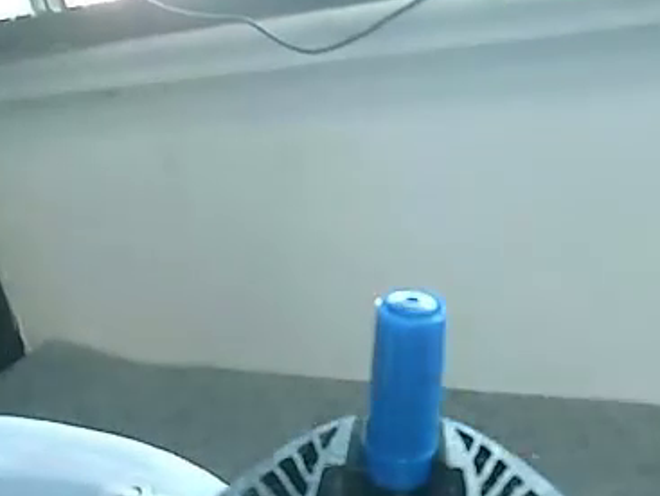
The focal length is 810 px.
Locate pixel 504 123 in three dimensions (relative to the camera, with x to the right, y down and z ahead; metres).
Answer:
(0.104, -0.075, 0.481)

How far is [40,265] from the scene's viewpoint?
74.0 centimetres

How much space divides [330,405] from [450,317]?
11.4 cm

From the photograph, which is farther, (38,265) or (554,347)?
(38,265)

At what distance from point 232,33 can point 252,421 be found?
27.0 cm

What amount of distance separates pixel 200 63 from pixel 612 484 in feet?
1.20

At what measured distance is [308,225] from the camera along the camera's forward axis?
0.58 metres

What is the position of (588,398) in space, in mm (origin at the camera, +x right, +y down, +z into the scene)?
(173, 101, 524)

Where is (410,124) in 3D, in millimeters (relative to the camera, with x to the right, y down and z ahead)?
(51, -78, 511)

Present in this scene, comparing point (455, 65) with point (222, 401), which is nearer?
point (455, 65)

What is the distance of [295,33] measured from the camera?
49.5 centimetres

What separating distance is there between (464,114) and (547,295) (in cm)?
12.8

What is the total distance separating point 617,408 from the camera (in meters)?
0.51

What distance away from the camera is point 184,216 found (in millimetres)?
636

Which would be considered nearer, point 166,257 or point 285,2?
point 285,2

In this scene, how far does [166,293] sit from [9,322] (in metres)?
0.20

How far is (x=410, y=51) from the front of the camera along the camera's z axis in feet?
1.54

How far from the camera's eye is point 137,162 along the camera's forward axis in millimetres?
637

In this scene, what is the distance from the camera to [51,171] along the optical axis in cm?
68.6

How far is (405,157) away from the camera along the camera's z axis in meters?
0.52

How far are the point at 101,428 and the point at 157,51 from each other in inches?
11.22
